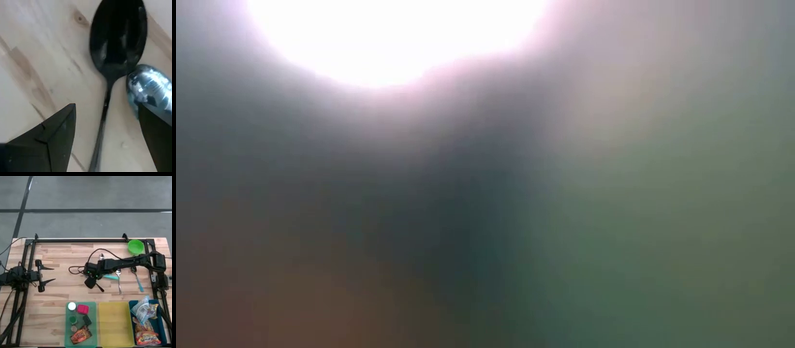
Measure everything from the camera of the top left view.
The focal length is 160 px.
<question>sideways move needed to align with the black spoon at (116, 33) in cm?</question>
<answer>right: 0.6</answer>
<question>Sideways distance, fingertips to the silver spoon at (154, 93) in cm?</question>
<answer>right: 3.8</answer>
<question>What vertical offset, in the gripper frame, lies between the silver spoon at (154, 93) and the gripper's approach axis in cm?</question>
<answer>up: 0.4</answer>
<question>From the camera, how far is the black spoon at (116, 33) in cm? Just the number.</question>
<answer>12.5</answer>
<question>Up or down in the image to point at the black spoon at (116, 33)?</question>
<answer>up</answer>
